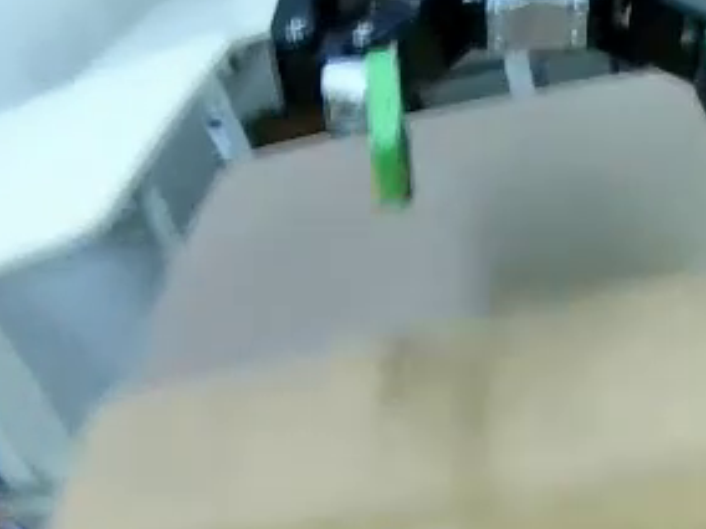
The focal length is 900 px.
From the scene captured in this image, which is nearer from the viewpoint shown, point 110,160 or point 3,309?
point 110,160

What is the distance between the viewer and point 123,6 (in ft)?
8.028

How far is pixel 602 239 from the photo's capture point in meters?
0.531

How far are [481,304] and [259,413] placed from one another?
22.3 cm

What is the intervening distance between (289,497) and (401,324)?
25.3 centimetres

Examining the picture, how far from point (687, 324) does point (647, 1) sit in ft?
0.358

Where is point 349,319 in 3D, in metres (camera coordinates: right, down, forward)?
(-0.003, 0.033, 0.545)

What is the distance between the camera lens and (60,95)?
132.5cm

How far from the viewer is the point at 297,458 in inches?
11.61

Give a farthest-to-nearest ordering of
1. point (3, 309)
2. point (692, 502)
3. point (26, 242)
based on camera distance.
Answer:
point (3, 309) → point (26, 242) → point (692, 502)

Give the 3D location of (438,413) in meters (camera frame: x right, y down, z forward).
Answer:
(0.027, 0.048, 0.290)

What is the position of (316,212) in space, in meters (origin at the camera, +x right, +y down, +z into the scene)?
(-0.028, -0.039, 0.682)

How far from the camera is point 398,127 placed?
0.214 m

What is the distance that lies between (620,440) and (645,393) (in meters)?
0.022

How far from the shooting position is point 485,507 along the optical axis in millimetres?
250

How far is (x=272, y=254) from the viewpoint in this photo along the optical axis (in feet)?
2.133

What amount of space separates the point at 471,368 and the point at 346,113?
0.107m

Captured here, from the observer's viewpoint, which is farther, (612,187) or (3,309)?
(3,309)

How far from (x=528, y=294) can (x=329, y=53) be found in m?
0.299

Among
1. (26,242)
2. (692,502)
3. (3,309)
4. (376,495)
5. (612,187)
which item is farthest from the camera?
(3,309)

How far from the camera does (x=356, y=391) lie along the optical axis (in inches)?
12.37

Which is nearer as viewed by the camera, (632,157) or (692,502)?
(692,502)

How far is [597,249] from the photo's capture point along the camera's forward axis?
0.523 metres
